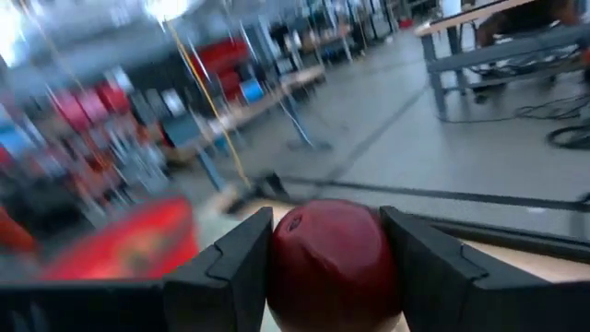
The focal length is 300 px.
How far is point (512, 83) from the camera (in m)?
2.83
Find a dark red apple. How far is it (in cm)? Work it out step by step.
Pixel: (332, 254)
Endpoints: (269, 265), (395, 265)
Span in the image = 395 - 269 = 126 px
Actual span: about 3.7 cm
Distance = focal length * actual span / span in the image = 300 * 3.7 / 126 = 8.8 cm
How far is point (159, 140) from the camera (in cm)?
228.9
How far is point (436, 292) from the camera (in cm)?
6.8
